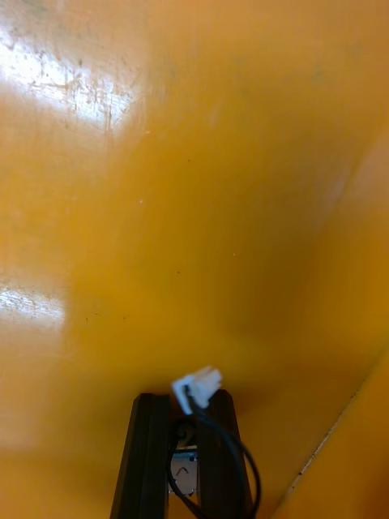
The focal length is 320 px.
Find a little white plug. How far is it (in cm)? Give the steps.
Location: (198, 384)
Edge pixels: (176, 400), (221, 379)
Size in pixels = √((221 − 176)² + (400 − 379)²) = 50 px
True size ≈ 1.5 cm
Distance from the camera = focal length × true size ÷ size in pixels = 320 × 1.5 ÷ 50 = 9.6 cm
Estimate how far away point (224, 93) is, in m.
0.070
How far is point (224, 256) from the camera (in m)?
0.084
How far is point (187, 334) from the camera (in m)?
0.092
